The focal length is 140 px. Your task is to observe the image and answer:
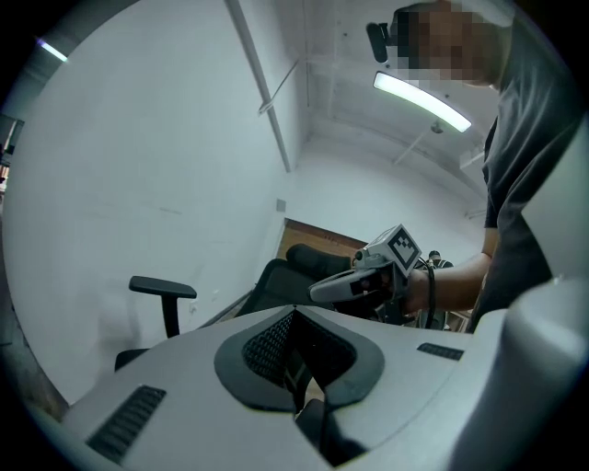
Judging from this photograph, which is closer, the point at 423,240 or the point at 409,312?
the point at 409,312

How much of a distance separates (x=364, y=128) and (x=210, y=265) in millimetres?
2826

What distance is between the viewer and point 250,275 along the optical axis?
1.997m

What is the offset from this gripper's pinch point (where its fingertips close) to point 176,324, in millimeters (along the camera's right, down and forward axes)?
(-473, 294, 290)

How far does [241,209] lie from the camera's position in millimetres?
1244

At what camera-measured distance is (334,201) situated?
86.92 inches

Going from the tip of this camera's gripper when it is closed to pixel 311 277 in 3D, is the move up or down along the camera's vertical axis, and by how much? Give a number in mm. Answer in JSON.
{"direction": "down", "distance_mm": 158}

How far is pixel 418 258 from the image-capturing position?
17.9cm

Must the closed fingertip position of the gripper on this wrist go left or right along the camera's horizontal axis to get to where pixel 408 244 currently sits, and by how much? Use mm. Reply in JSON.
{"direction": "right", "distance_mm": 174}

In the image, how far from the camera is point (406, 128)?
1.448 metres

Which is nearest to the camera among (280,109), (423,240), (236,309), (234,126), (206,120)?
(206,120)

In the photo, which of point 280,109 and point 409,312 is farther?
point 280,109

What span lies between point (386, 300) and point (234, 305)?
194.1cm

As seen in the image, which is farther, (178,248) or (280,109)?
(280,109)

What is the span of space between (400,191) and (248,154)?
2.539 m

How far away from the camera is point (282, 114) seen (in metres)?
1.135

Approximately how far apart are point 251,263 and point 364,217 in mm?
1922

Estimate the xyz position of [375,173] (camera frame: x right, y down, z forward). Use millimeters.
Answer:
(1448, -1133, 2152)

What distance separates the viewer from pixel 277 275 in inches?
29.01

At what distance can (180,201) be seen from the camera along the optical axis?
607 mm

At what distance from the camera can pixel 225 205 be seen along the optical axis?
100.2 centimetres

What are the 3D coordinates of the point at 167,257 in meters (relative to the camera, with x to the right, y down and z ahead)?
(-0.684, 0.110, 0.605)

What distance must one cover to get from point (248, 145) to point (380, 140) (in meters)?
2.236

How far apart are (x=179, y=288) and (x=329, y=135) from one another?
2.933 m

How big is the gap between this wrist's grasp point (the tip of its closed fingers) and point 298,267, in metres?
0.634

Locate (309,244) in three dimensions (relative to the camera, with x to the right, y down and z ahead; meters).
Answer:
(0.273, 0.125, 2.349)

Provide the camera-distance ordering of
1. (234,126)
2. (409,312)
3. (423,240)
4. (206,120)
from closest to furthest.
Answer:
(409,312) → (206,120) → (234,126) → (423,240)
